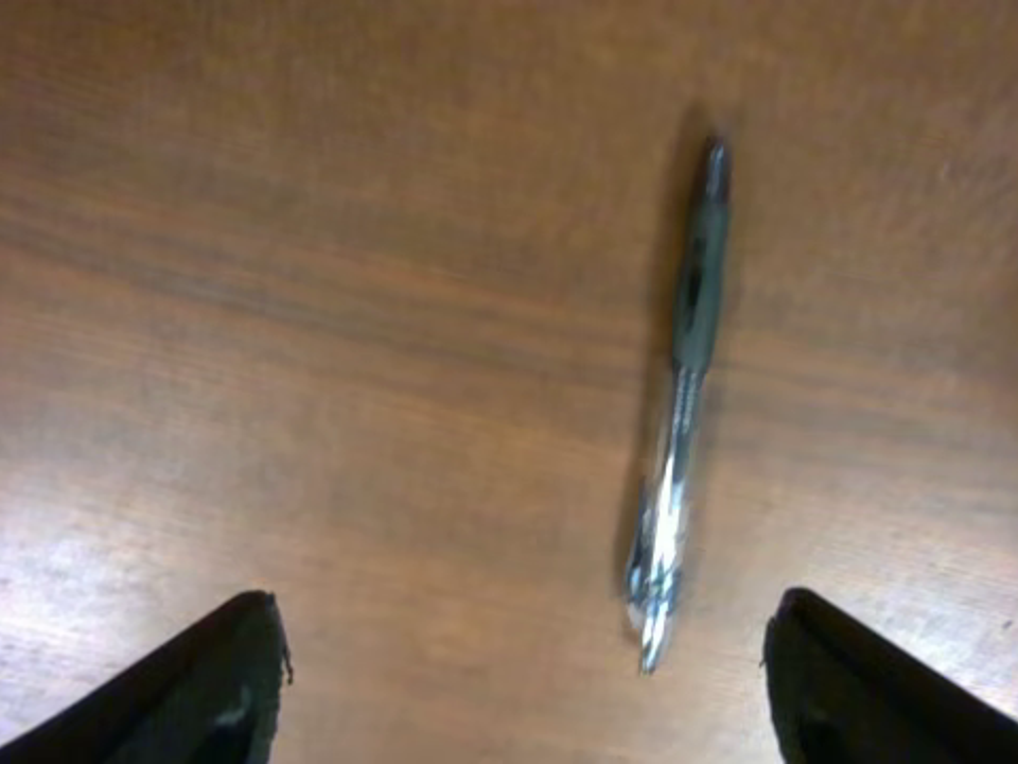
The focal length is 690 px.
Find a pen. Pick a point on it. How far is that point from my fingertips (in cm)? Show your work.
Where the fingertips would meet: at (532, 627), depth ≈ 9.5 cm
Pen: at (675, 404), depth ≈ 17.7 cm
Forward = object depth - fingertip depth = 17.7 - 9.5 = 8.2 cm
Right of the fingertips ≈ 3.6 cm
Down from the fingertips ≈ -2.8 cm
Straight-line distance = sqrt(forward^2 + right^2 + down^2) = sqrt(8.2^2 + 3.6^2 + (-2.8)^2) = 9.4 cm
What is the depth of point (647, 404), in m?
0.18
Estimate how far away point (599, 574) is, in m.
0.19
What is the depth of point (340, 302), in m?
0.17
